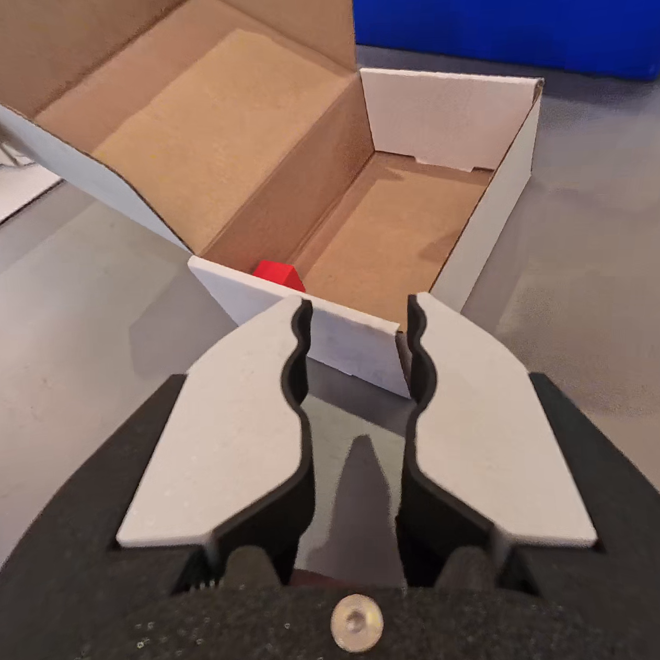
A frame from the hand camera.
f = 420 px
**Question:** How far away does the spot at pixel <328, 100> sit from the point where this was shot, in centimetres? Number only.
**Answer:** 23.0

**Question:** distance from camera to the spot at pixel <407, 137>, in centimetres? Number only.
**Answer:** 25.4

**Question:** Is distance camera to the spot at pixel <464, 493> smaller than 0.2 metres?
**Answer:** yes

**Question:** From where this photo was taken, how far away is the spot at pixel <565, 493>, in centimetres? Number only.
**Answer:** 6.5

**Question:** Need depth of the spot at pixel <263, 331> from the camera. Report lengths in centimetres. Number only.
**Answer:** 10.8

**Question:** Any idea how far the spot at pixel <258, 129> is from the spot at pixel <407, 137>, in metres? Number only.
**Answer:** 0.092

